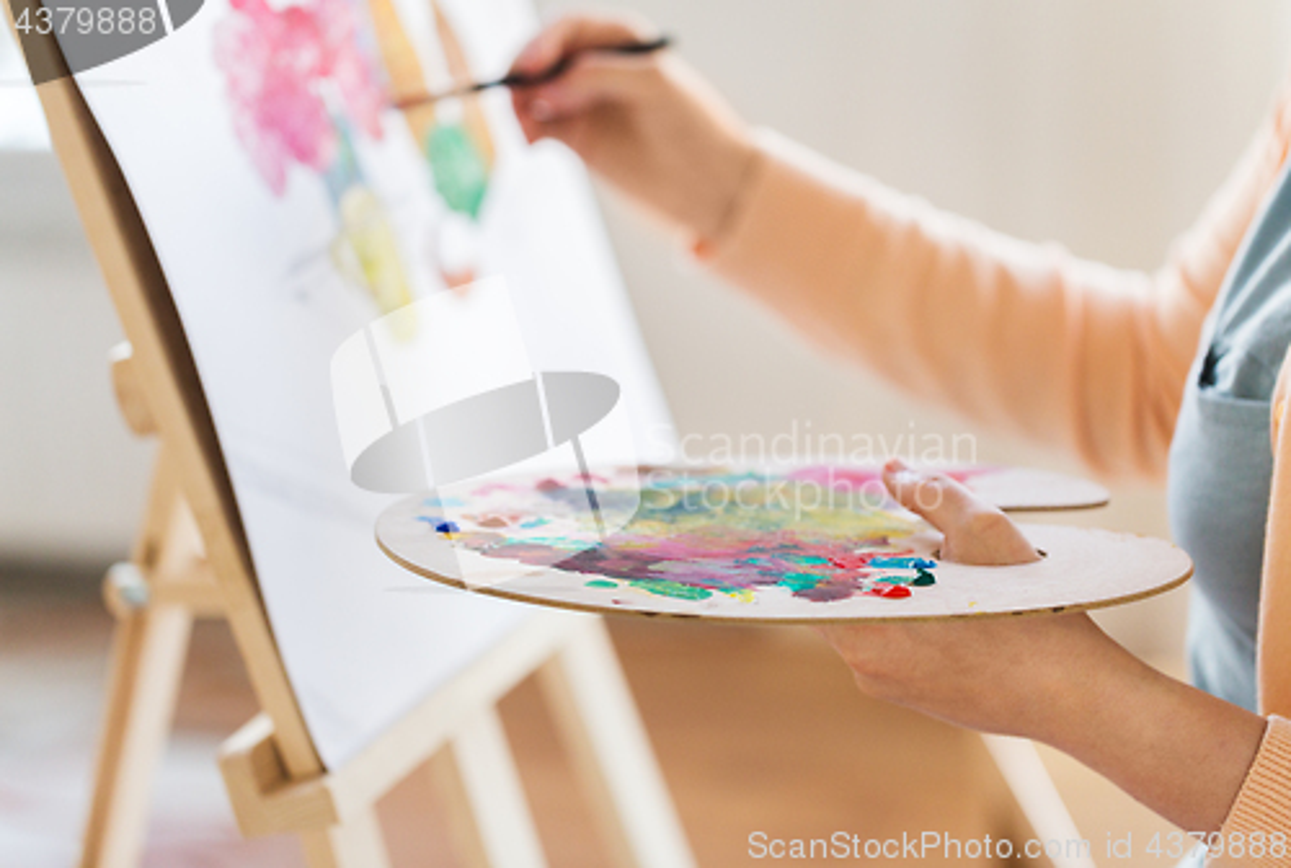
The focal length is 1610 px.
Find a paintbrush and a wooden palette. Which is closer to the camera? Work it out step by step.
Paintbrush: pixel (533, 78), depth ~ 89.4 cm
Wooden palette: pixel (750, 554), depth ~ 61.8 cm
Depths: 61.8 < 89.4
Closer to the camera: wooden palette
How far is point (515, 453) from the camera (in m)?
0.711
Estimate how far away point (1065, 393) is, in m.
0.875
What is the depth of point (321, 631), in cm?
69.1
